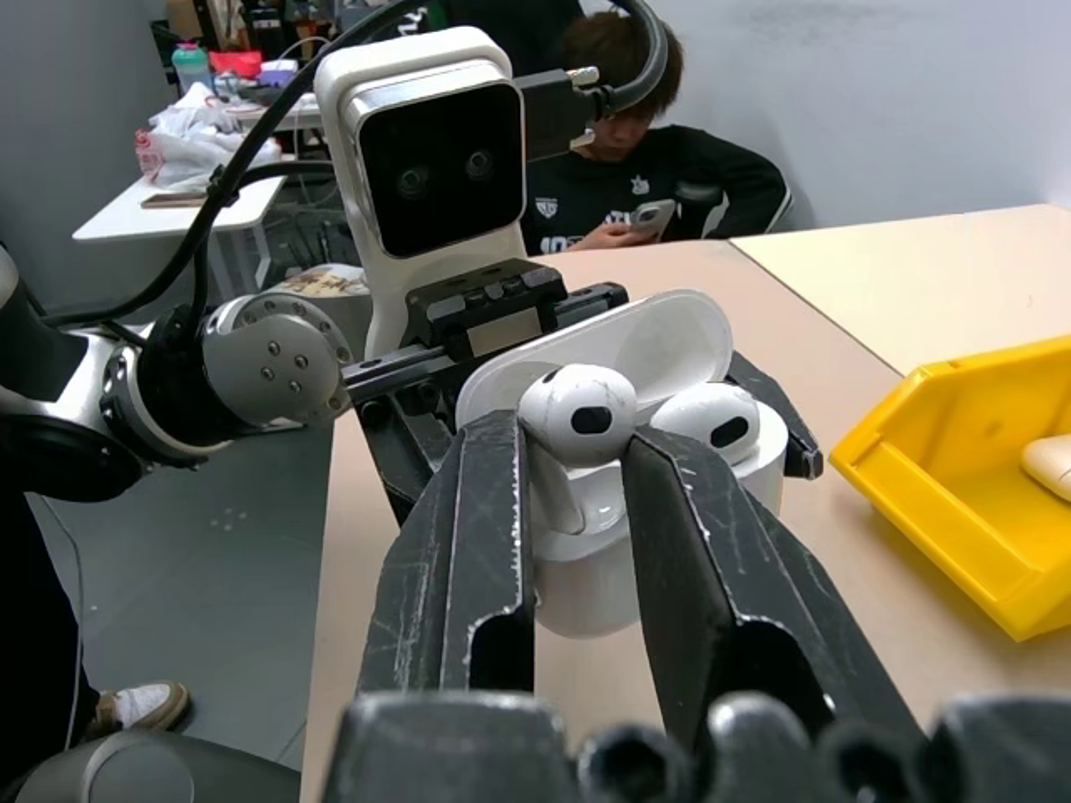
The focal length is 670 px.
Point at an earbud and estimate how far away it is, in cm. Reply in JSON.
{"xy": [715, 414], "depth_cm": 11.0}
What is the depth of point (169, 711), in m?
1.000
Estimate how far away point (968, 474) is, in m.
0.352
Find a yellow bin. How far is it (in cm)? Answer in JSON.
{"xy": [934, 452], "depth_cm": 33.7}
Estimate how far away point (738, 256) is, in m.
0.659
